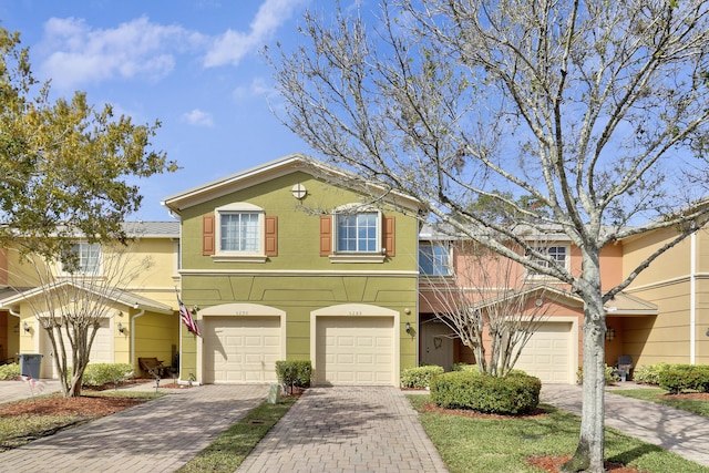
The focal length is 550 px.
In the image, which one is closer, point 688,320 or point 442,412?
point 442,412

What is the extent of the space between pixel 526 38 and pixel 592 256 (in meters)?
2.99

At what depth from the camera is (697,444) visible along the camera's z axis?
9398 millimetres

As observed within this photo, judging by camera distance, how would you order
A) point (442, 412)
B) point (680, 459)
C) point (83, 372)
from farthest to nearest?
1. point (83, 372)
2. point (442, 412)
3. point (680, 459)

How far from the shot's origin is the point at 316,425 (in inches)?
421

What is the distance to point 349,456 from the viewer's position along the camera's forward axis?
8344mm

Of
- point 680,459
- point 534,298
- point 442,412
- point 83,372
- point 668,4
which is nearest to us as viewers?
point 668,4

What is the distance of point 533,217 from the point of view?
28.1 feet

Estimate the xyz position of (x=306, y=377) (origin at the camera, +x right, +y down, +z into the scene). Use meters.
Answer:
(-1.41, 4.12, 16.20)

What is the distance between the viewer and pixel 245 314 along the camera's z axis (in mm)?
16938

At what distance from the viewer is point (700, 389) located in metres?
15.1

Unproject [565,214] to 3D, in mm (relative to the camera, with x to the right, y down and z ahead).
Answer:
(3261, -342, 8555)

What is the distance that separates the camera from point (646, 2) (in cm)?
659

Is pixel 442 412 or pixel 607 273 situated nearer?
pixel 442 412

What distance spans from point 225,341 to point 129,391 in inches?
120

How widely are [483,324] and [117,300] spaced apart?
37.2ft

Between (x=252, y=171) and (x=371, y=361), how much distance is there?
6.90m

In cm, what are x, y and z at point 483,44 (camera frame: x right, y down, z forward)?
(167, -248, 716)

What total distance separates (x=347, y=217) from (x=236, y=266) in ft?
12.2

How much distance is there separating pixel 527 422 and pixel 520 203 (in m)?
4.45

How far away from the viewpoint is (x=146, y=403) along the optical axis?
13.3 m

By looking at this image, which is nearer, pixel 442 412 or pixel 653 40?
pixel 653 40

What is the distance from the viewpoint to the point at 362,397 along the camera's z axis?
47.8 feet
